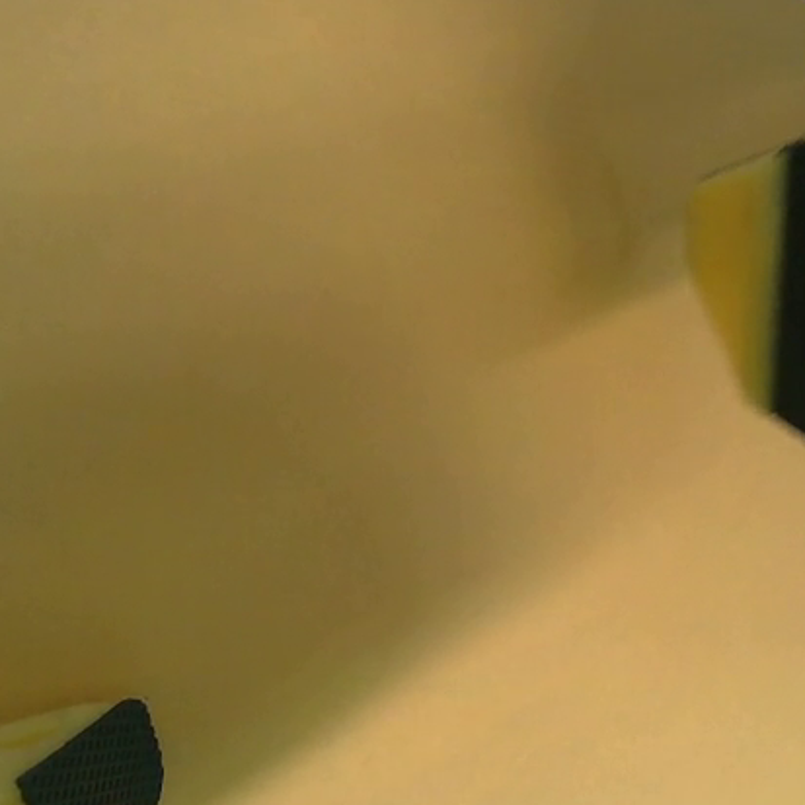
fingertip centering move for the orange-yellow paper near (x=322, y=427) = 1.0 inches left / 1.1 inches up.
the orange-yellow paper near (x=322, y=427) forward offset from the jaw tips along the approach axis = 1.2 inches.
